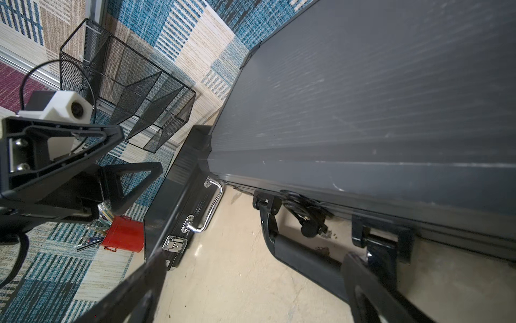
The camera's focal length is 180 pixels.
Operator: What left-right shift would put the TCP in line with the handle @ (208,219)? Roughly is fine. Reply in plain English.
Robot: Roughly 97 mm left.
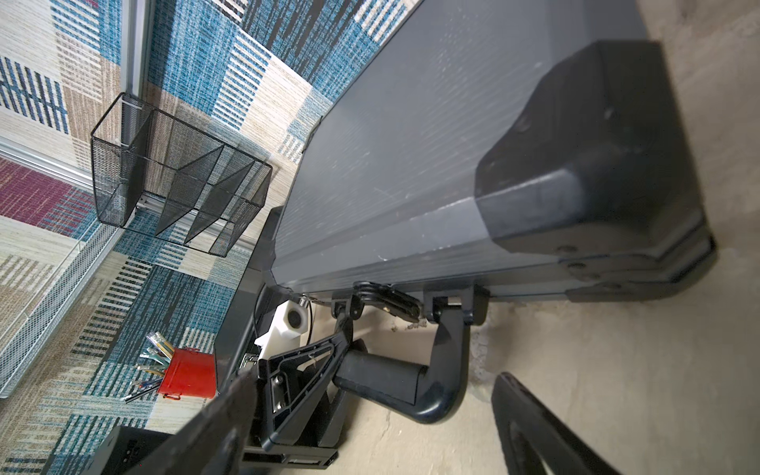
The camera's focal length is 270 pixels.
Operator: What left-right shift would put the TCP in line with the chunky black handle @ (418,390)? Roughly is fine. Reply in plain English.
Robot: Roughly 22 mm right.
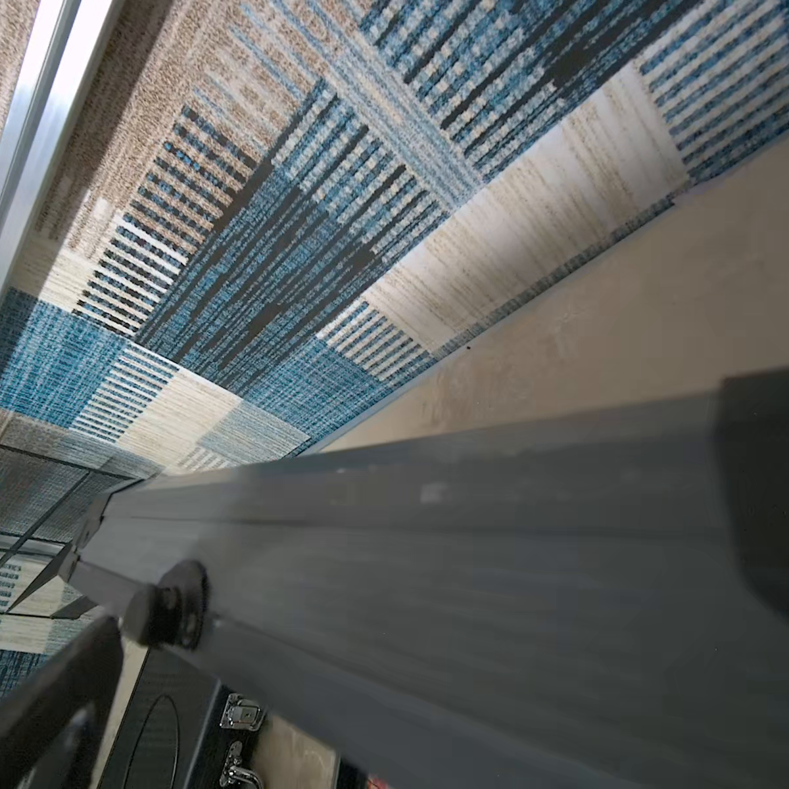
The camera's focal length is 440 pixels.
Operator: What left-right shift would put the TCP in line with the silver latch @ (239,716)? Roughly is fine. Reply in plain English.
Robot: Roughly 99 mm left.
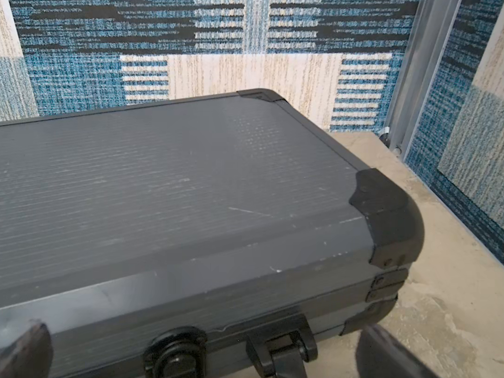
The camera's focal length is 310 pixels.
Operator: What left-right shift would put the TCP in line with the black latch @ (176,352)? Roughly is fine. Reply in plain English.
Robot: Roughly 16 mm left.
